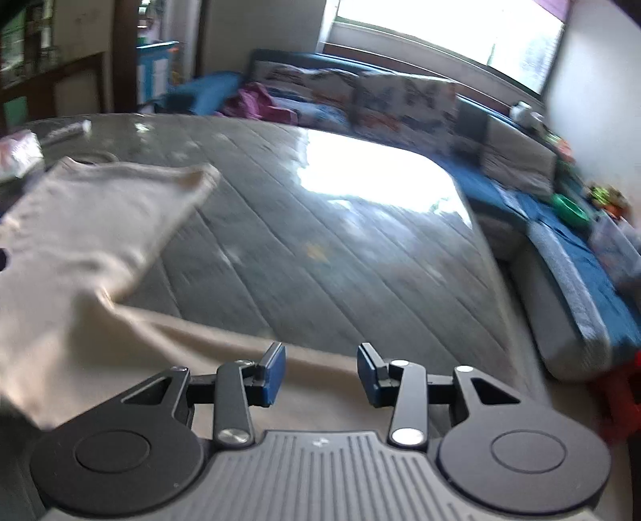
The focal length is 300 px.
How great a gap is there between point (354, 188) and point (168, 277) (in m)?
0.250

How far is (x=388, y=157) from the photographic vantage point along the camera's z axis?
0.468 meters

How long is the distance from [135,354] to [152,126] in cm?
45.6

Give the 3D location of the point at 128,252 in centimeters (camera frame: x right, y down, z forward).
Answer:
(-16.8, -2.2, 22.1)

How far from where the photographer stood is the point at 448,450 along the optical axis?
5.0cm

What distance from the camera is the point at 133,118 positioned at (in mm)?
455

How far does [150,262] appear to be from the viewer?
21.9 centimetres

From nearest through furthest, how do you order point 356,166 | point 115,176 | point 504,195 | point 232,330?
point 232,330, point 115,176, point 356,166, point 504,195

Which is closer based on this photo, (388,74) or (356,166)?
(356,166)

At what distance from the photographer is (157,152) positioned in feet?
1.177

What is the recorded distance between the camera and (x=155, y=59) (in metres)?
2.126

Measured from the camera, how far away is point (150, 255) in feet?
0.734

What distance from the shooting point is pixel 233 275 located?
0.233 meters

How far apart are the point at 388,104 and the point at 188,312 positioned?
5.648 ft

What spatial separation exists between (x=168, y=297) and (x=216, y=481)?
0.188 metres

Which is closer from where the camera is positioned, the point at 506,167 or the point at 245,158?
the point at 245,158

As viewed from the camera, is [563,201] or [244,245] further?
[563,201]

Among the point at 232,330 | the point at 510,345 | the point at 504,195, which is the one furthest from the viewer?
the point at 504,195

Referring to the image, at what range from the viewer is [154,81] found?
2.366 m

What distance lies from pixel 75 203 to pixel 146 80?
315.7 cm

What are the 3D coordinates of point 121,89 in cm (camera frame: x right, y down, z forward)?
(-165.3, -156.6, 168.0)

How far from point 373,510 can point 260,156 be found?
415 millimetres

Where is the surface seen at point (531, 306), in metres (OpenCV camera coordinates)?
(1.068, 0.146, 1.226)
